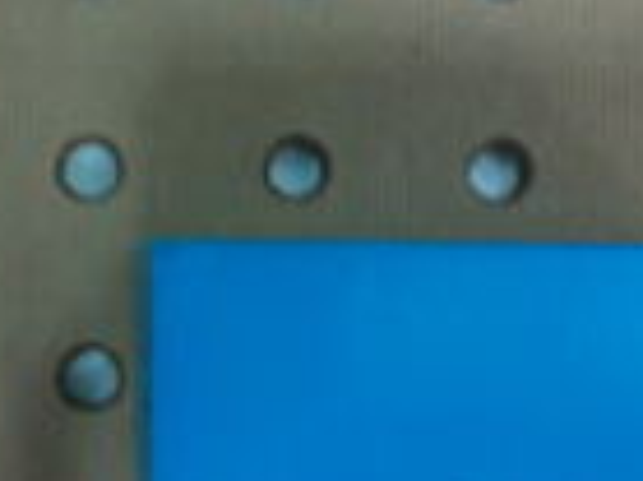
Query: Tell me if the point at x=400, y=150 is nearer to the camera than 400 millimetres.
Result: yep
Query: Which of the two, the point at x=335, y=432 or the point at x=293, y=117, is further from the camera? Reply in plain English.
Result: The farther one is the point at x=293, y=117.
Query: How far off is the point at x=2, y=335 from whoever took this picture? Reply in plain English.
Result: Approximately 168 millimetres.
